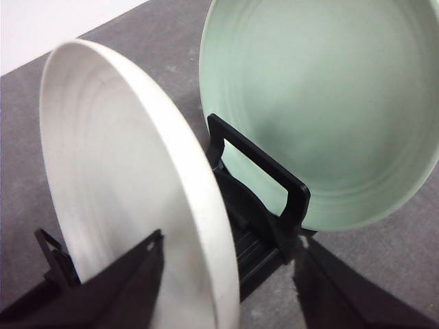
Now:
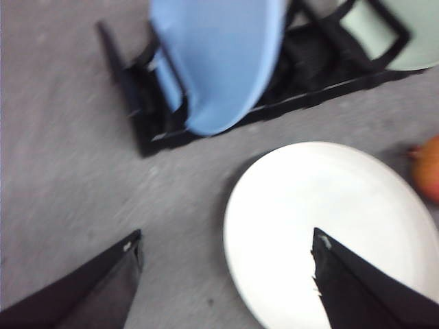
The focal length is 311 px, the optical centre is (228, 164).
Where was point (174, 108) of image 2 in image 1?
out of view
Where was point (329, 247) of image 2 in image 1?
on the gripper
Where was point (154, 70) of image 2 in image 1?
out of view
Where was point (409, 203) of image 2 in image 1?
out of view
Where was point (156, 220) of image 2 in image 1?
out of view
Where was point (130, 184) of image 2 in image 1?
out of view
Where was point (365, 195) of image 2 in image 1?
out of view
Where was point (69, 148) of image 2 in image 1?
out of view
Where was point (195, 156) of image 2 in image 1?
out of view
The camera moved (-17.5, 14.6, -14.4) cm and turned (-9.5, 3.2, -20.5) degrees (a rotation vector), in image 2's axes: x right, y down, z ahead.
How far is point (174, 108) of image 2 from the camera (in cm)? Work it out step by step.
Same point in image 1: out of view, so can't triangulate
Estimated depth ≈ 33.9 cm
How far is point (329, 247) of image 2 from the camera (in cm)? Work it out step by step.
Same point in image 1: it moves with the camera, so can't triangulate
Estimated depth ≈ 10.9 cm
